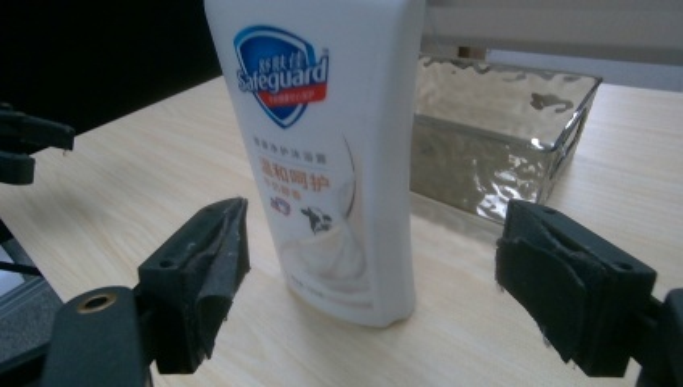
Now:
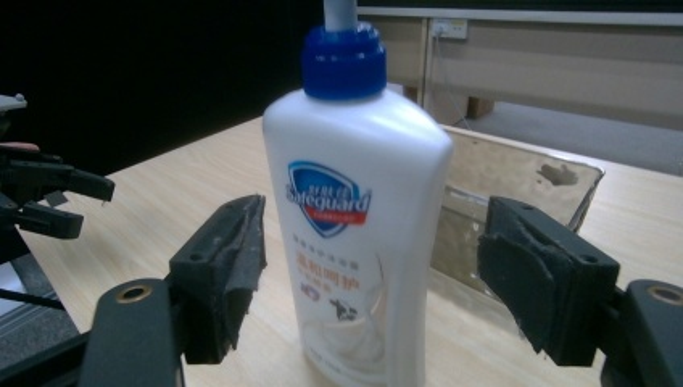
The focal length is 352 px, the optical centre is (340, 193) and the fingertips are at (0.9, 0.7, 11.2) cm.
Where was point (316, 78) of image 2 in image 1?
out of view
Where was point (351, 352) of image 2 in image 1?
[332, 270]
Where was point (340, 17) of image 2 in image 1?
out of view
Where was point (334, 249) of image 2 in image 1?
[296, 141]
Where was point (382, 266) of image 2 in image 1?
[352, 152]
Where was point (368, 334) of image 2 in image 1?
[346, 244]
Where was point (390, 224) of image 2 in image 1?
[355, 92]
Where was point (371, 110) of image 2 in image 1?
out of view
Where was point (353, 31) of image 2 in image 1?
out of view
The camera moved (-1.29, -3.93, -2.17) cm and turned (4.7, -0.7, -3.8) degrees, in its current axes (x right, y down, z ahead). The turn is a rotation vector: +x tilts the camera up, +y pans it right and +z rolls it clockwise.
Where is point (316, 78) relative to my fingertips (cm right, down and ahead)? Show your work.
In image 1: out of view, so can't triangulate
Depth by eye ~ 14.1 cm
Right of the camera = (x - centre x) * depth / focal length = (316 - 340) * 14.1 / 352 = -1.0 cm
Down from the camera = (y - centre y) * depth / focal length = (78 - 193) * 14.1 / 352 = -4.6 cm
Offset = (right, down, depth) - fingertips = (-1.0, -4.6, 14.1) - (0.9, 0.7, 11.2) = (-1.9, -5.3, 2.9) cm
Between the fingers? no
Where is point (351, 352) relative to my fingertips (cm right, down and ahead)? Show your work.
In image 1: (332, 270)
Lens distortion: small
With the camera's turn undone = (332, 270) rotated by (-4.7, 0.7, 3.8) degrees = (330, 300)
Disparity in y = 300 - 352 = -52 px
Pixels from centre = 300 - 193 = 107 px
Depth = (focal length * move down - pixels from centre * move ahead) / disparity = (352 * (-3.93) - 107 * (-2.17)) / (-52) = (-1383.36 - (-232.19)) / (-52) = -1151.17 / (-52) = 22.1 cm
Right of the camera = (x - centre x) * depth / focal length = (351 - 340) * 22.1 / 352 = 0.7 cm
Down from the camera = (y - centre y) * depth / focal length = (352 - 193) * 22.1 / 352 = 10.0 cm
Offset = (right, down, depth) - fingertips = (0.7, 10.0, 22.1) - (0.9, 0.7, 11.2) = (-0.2, 9.3, 10.9) cm
Between the fingers? no
